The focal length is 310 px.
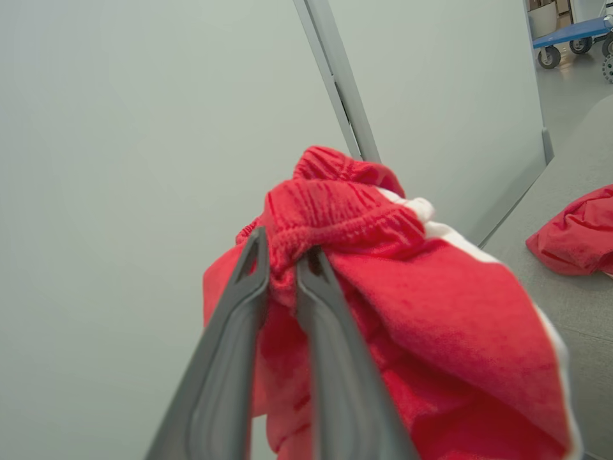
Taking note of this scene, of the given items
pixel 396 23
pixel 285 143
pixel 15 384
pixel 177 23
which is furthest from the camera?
pixel 396 23

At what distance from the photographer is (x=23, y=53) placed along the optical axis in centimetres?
30.7

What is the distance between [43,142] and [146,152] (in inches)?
4.78

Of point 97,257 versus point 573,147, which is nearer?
point 97,257

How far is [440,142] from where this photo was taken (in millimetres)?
879

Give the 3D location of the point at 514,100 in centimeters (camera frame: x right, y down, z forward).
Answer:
(70.4, -44.0, 110.8)

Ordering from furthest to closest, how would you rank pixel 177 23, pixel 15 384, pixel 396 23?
pixel 396 23 > pixel 177 23 > pixel 15 384

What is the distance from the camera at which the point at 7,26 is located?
29.4 centimetres

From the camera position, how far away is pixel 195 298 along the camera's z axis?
0.491 m

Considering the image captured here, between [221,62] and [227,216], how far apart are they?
0.246 meters

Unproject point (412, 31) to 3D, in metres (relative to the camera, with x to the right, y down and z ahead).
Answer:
(0.257, -0.480, 0.766)

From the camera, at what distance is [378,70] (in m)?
0.712

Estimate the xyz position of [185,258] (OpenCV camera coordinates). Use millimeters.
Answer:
(-189, 45, 476)

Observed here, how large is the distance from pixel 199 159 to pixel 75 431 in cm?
42.6

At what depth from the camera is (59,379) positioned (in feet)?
1.246

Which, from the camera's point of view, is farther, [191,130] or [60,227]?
[191,130]

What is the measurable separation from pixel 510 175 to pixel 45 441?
4.530ft

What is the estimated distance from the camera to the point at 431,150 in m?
0.858

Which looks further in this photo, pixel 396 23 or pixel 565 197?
pixel 396 23

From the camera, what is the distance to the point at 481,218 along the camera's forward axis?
1.042 m

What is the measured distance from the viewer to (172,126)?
43.6 cm

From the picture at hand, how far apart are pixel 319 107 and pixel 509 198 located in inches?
34.11
